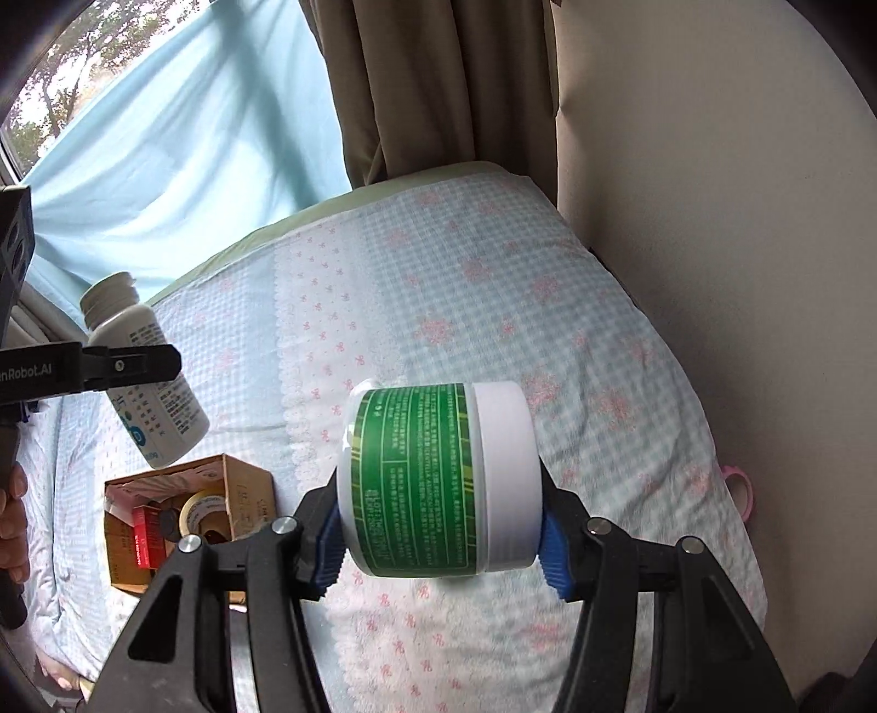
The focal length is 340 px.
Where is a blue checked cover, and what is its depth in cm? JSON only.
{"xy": [467, 278], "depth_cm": 47.5}
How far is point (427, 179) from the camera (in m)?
0.612
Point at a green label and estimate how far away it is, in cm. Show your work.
Location: (412, 491)
Endpoints: (351, 486), (472, 478)
Size in pixels = sqrt((472 - 351)^2 + (486 - 478)^2) = 121 px
Actual size: about 3.2 cm
Distance from the camera = focal length * actual size / size in pixels = 340 * 3.2 / 121 = 9.0 cm
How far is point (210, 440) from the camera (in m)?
0.421
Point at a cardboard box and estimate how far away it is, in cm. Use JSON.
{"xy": [248, 486], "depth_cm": 32.8}
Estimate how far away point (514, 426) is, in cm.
9.1
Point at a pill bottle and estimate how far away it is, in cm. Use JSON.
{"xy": [439, 484], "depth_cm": 8.3}
